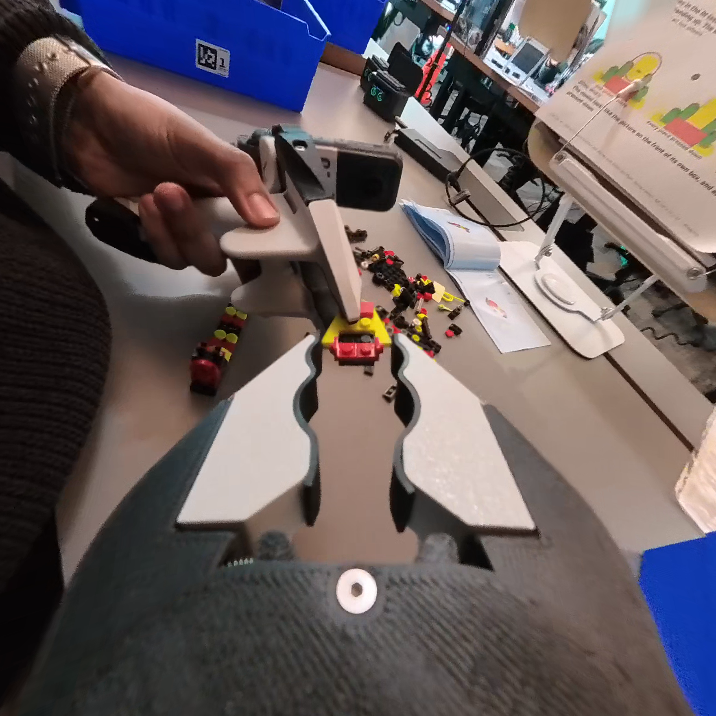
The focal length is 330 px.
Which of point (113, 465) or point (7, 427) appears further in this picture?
point (113, 465)

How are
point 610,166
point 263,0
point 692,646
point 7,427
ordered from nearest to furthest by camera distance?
point 7,427 → point 692,646 → point 610,166 → point 263,0

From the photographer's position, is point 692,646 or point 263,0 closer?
point 692,646

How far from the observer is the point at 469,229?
1.474ft

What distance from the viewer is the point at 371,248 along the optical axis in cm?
38.8

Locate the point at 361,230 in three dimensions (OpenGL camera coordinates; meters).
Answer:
(0.004, 0.155, -0.402)

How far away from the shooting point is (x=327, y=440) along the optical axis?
22.8 centimetres

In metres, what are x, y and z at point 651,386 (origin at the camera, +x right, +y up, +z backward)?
(0.413, -0.040, -0.462)

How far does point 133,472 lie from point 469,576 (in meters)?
0.19

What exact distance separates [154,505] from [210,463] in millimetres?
13

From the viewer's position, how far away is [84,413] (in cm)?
15.8

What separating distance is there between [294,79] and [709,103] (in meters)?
0.48

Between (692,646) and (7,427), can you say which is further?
(692,646)

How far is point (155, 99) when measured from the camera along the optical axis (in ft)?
0.58

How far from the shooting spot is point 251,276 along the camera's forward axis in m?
0.22

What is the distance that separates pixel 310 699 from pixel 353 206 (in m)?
0.28

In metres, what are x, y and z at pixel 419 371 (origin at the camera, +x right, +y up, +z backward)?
(0.020, -0.004, -0.107)

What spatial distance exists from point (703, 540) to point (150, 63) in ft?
2.46

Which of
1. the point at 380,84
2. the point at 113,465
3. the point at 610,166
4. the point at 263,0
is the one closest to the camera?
the point at 113,465

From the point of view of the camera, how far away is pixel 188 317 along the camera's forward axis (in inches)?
9.48

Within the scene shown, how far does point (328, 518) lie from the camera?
199 millimetres

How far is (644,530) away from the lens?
295 mm

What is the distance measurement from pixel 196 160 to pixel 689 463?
0.57m
